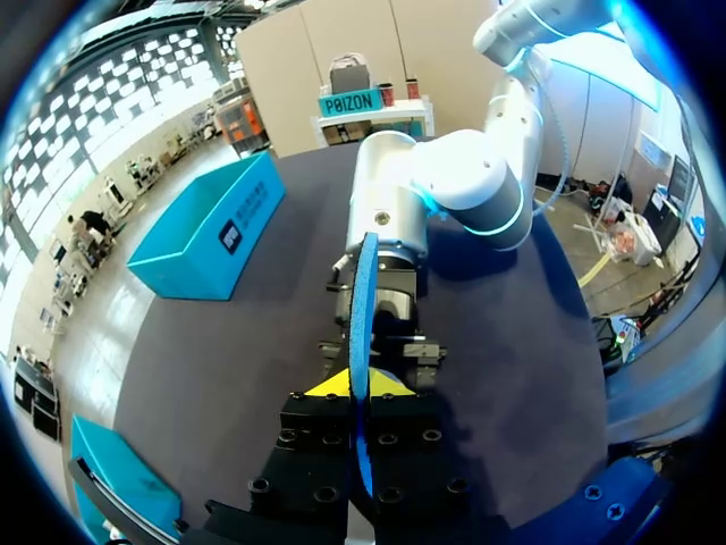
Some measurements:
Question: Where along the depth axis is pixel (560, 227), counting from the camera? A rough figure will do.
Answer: 130 centimetres

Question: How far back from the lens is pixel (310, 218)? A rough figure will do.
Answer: 52 centimetres

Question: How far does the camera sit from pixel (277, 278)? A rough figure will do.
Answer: 43 centimetres

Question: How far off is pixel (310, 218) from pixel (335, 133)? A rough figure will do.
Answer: 127 centimetres

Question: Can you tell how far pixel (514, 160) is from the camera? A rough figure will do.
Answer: 25 centimetres

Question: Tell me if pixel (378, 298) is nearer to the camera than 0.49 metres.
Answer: yes

